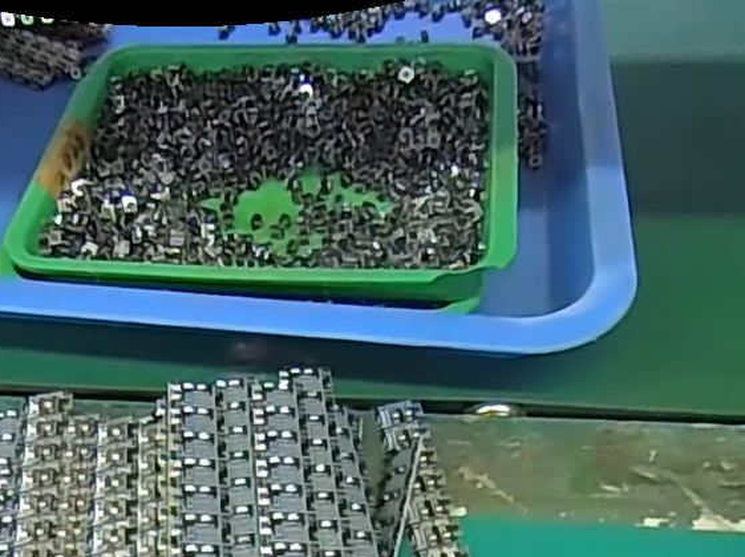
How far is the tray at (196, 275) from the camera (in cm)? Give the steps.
Endpoints: (22, 192), (516, 234)
Actual size ≈ 23.8 cm
Size in the image = √((516 − 22)² + (234 − 192)²) = 496 px
Focal length ≈ 830 px
Depth = focal length × actual size ÷ size in the image = 830 × 23.8 ÷ 496 = 39.8 cm
